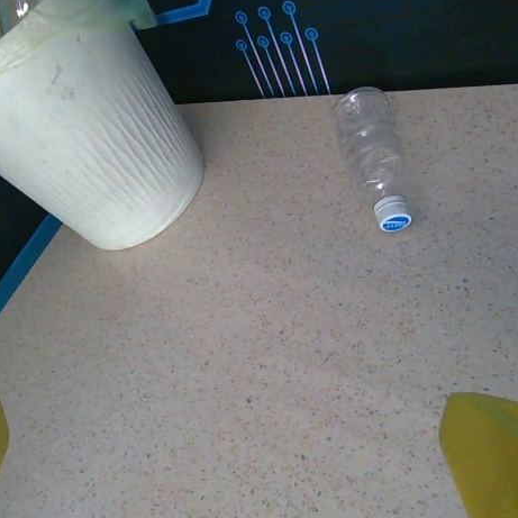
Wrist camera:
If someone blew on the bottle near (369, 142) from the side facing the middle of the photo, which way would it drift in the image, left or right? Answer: right
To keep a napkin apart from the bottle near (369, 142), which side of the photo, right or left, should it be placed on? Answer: left
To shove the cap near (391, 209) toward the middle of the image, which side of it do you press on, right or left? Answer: right
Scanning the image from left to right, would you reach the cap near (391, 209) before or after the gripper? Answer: after
